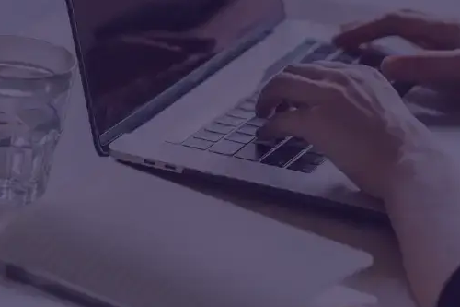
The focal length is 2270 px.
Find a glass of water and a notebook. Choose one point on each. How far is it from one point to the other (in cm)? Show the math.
Glass of water: pixel (6, 114), depth ≈ 134.3 cm
Notebook: pixel (177, 258), depth ≈ 125.4 cm
Difference across the image ≈ 12.9 cm
Depth difference = 134.3 - 125.4 = 8.9 cm
Straight-line distance = √(difference across the image² + depth difference²) = √(12.9² + 8.9²) = 15.7 cm
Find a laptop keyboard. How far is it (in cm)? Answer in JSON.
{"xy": [248, 123], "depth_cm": 143.6}
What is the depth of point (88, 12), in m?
1.390
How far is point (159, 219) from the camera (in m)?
1.287
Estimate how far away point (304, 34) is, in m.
1.582
